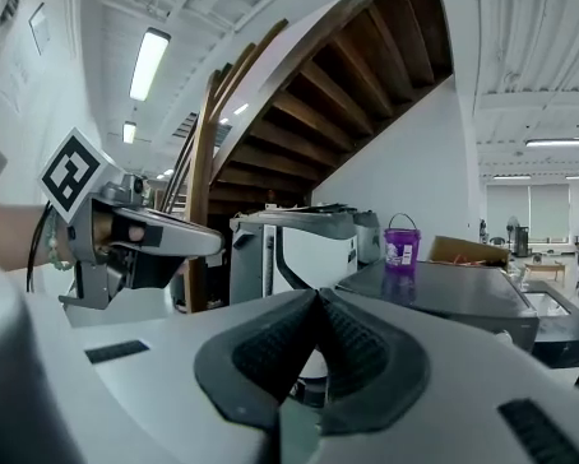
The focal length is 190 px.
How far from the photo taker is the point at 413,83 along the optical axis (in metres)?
1.29

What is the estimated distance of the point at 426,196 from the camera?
1.53m

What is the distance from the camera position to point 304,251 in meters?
0.88

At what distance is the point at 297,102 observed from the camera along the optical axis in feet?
4.03

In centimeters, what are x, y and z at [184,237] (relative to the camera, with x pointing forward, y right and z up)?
(17.7, -9.9, -0.8)

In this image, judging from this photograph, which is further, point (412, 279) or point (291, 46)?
point (291, 46)

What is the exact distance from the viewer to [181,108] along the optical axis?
92.86 inches

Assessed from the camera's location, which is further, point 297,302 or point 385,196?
point 385,196

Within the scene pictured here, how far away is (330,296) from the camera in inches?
4.01

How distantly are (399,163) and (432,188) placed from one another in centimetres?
41.4

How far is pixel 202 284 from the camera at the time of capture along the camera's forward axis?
5.383 feet

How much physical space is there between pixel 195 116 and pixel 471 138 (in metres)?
3.80

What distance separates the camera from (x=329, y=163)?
2.01 metres

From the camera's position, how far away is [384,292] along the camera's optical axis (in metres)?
0.55

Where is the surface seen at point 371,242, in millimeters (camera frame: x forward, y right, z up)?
(1527, 681, -107)

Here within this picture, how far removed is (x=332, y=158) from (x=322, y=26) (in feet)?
4.56

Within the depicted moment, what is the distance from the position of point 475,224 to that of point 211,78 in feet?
10.19

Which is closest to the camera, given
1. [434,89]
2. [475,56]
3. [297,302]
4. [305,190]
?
[297,302]

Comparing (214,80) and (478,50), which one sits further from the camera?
(214,80)

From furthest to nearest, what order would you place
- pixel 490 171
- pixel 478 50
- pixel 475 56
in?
pixel 490 171 > pixel 475 56 > pixel 478 50

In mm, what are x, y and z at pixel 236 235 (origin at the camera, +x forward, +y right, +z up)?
(1094, -297, -21)

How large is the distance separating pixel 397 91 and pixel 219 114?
1.66 meters

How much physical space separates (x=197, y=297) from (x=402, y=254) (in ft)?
5.29
